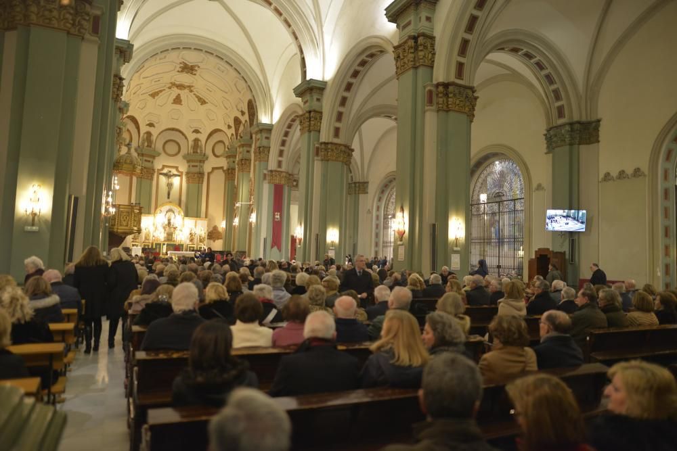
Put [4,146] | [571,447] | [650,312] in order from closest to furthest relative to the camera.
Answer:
1. [571,447]
2. [650,312]
3. [4,146]

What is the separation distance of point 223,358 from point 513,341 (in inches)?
82.9

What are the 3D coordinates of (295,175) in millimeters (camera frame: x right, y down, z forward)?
(-2809, -3273, 31406)

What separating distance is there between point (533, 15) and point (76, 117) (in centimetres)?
1307

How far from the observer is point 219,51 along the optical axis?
79.4 ft

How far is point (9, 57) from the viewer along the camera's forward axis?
8594 mm

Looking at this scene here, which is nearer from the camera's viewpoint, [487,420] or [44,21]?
[487,420]

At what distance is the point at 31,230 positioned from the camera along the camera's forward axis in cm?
845

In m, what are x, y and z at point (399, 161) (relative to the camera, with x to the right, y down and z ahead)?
(1.65, -1.75, 13.09)

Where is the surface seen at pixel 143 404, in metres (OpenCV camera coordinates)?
(-1.34, 1.23, 3.29)

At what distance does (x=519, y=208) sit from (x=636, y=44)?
7.16 meters

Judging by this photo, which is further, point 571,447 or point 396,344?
point 396,344

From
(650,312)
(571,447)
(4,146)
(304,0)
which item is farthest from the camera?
(304,0)

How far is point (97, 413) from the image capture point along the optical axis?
4.51 meters

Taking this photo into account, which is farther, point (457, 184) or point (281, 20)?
point (281, 20)

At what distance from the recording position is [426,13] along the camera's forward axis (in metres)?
12.7

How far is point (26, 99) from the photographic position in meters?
8.43

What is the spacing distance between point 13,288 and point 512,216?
61.3 ft

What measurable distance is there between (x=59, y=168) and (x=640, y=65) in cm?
1527

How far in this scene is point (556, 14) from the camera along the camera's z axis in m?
15.0

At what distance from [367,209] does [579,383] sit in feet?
83.0

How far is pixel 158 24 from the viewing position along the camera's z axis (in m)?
22.0

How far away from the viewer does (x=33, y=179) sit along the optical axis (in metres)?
8.47
